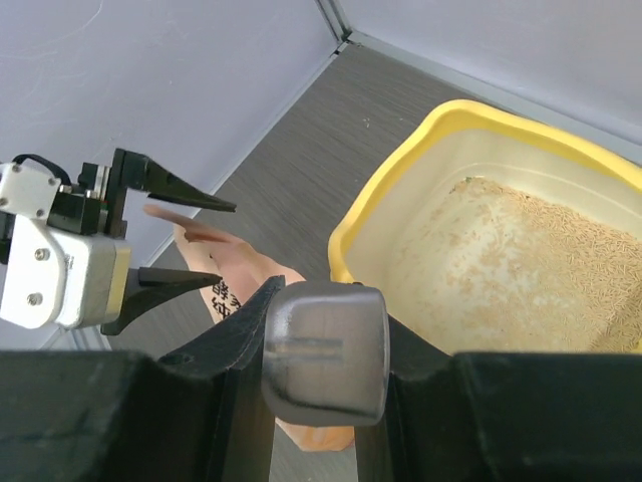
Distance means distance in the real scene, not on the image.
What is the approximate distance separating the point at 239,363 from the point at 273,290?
0.056 m

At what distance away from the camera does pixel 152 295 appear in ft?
0.878

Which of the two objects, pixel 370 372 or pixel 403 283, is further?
pixel 403 283

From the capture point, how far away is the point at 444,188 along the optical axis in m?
0.527

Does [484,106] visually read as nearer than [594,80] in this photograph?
Yes

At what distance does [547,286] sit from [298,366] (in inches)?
17.33

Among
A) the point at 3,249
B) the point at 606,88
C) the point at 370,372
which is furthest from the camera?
the point at 606,88

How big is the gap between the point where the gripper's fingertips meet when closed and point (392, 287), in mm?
379

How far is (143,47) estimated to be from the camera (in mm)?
581

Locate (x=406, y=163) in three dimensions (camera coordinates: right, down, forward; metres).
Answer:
(0.096, -0.088, 0.449)

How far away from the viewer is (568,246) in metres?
0.439

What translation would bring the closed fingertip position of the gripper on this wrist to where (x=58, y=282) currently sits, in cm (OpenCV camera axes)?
(-11.5, 0.1, 2.4)

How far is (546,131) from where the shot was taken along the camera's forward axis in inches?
13.97

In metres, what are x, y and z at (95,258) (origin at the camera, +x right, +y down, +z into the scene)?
(-0.104, 0.008, 0.179)

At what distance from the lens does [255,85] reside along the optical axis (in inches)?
28.71

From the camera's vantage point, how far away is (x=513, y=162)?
473mm

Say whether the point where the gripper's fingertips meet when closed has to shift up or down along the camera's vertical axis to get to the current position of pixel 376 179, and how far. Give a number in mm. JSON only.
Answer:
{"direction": "up", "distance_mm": 82}

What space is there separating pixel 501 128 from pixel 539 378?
420 millimetres

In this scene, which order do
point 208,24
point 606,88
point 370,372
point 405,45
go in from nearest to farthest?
1. point 370,372
2. point 606,88
3. point 208,24
4. point 405,45

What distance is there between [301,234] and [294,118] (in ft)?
0.770

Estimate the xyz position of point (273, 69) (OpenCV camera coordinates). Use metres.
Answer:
(-0.092, -0.320, 0.734)

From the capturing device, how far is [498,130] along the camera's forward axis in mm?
413

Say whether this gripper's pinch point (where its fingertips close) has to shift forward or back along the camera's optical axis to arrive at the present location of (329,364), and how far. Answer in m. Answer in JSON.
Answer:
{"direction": "back", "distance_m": 0.073}

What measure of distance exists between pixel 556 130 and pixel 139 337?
2.216 ft

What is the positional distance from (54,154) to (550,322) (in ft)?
2.324

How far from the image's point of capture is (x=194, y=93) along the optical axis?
26.28 inches
